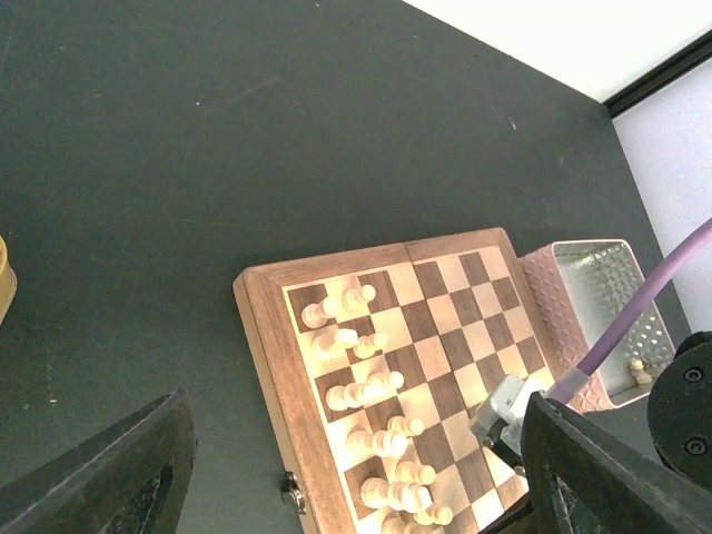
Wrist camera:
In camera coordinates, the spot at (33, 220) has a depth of 10.0 in.
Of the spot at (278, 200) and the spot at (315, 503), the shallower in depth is the spot at (315, 503).
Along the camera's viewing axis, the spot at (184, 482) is 3.5 in out.
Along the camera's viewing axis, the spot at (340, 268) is 12.8 in out.
